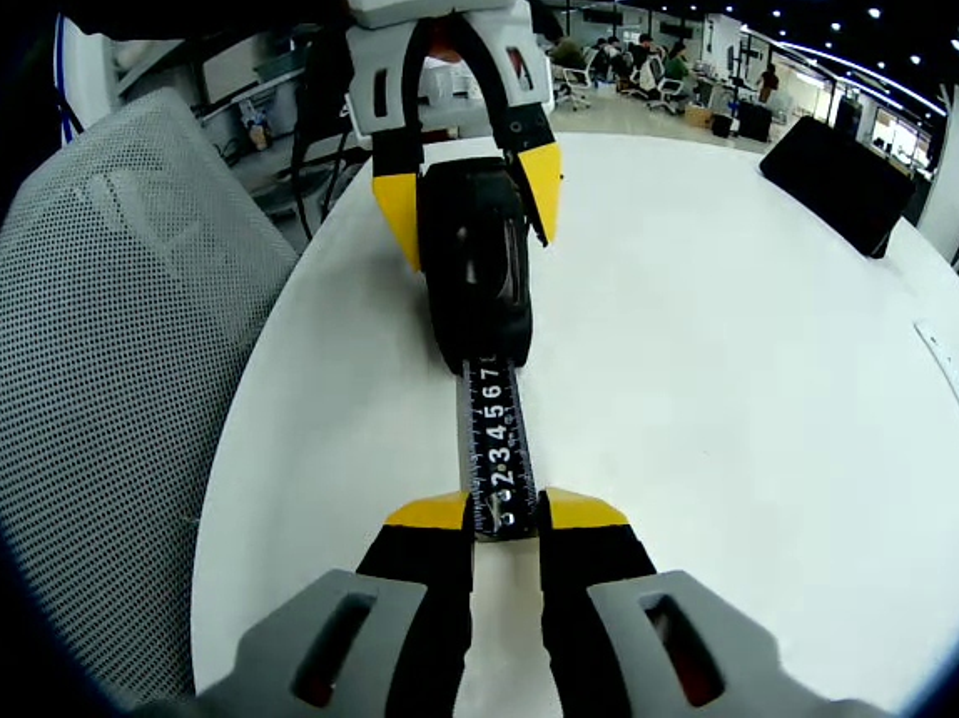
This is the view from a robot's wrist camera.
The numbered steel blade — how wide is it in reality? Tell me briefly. About 2.3 cm.
